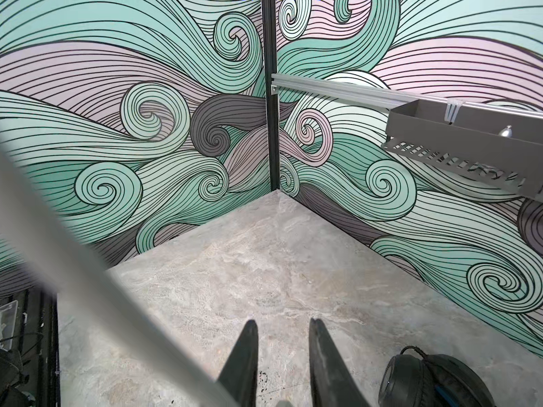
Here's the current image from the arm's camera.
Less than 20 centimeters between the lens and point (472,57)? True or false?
False.
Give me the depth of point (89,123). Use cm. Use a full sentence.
The camera is separated from point (89,123) by 55.3 centimeters.
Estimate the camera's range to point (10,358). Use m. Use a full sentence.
From the lens, point (10,358) is about 0.468 meters away.
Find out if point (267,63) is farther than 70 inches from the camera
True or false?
False.
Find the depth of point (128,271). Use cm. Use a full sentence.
Point (128,271) sits 64.3 centimeters from the camera.
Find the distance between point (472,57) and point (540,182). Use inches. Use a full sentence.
distance from point (472,57) to point (540,182) is roughly 9.7 inches
